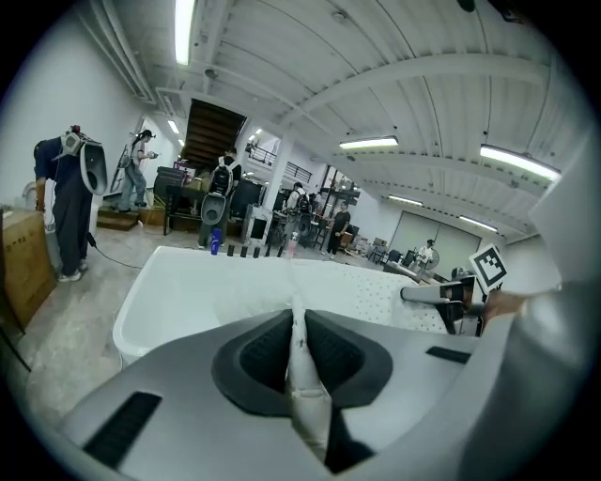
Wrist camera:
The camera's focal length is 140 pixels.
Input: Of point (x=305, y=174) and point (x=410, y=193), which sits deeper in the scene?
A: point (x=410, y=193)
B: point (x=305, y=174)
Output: B
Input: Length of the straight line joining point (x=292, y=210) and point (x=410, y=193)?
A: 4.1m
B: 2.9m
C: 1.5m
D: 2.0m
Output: A
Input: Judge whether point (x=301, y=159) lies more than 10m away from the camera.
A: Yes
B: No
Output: B
